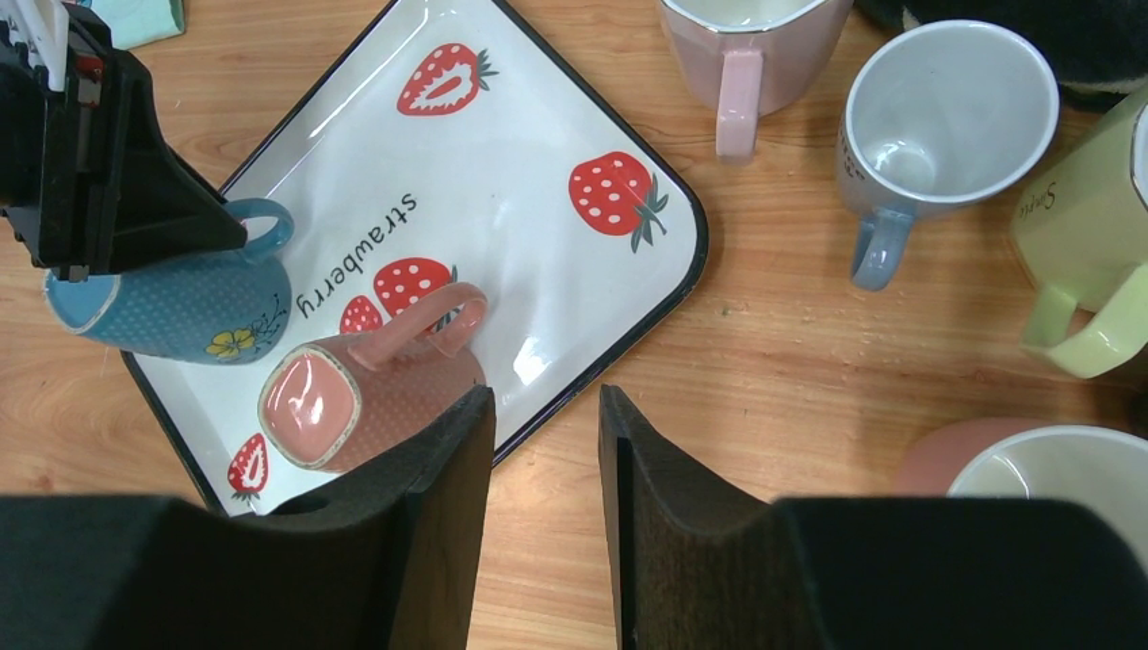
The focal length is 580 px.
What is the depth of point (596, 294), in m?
0.329
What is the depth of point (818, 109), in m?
0.308
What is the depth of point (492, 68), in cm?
35.8
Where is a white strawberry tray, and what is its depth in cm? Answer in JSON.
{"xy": [456, 168], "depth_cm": 36.0}
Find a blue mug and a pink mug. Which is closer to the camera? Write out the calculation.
Blue mug: at (196, 310), depth ≈ 32.4 cm
Pink mug: at (360, 386), depth ≈ 25.1 cm
Compare the depths: 25.1 < 32.4
Closer to the camera: pink mug
